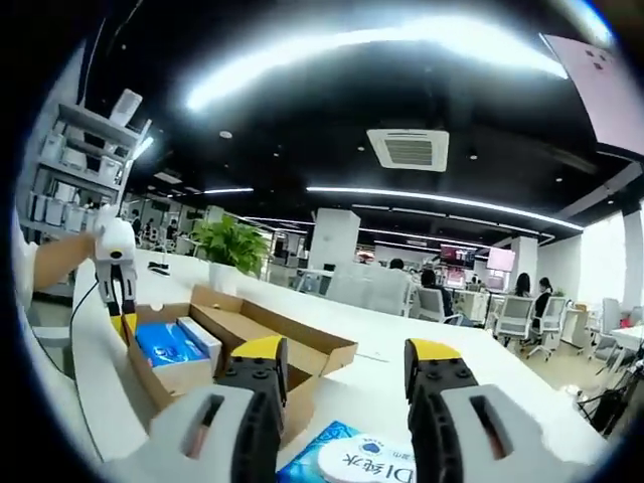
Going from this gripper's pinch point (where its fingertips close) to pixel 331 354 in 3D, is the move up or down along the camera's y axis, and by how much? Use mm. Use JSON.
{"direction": "down", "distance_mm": 70}

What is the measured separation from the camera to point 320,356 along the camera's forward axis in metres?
0.324

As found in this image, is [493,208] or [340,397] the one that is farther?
[493,208]

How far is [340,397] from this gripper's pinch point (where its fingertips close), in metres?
0.257

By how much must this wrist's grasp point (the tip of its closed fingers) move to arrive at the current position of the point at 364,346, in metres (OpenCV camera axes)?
(0.060, 0.231, 0.423)

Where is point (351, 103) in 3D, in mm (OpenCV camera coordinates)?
(129, -1537, 1911)

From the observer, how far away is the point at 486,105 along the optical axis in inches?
53.48

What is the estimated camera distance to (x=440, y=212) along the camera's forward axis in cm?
430.9

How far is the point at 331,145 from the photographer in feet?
9.083

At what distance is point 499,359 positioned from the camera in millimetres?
451

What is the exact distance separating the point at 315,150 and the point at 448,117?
6.368 feet

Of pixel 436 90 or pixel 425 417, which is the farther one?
pixel 436 90

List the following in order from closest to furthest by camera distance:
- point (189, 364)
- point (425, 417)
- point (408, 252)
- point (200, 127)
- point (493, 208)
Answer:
1. point (425, 417)
2. point (189, 364)
3. point (200, 127)
4. point (493, 208)
5. point (408, 252)

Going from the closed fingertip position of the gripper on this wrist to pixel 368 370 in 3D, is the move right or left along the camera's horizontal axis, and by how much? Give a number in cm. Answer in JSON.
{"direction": "right", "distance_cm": 5.3}

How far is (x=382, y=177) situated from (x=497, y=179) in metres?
1.910

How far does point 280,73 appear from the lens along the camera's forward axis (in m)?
1.564

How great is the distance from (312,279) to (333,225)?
1447 mm

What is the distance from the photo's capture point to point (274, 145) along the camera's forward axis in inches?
115.32

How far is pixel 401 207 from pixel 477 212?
1.713 m

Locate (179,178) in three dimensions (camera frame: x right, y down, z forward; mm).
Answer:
(-4172, -1750, 4155)

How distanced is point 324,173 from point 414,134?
1.954 meters

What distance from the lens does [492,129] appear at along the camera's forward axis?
162.0 cm

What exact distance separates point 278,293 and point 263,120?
240.8cm

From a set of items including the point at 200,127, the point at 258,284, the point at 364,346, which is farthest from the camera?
the point at 200,127

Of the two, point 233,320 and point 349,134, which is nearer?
point 233,320

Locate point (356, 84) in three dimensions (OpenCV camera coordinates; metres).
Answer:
(0.165, -1.578, 1.624)

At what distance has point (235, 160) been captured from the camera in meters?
3.487
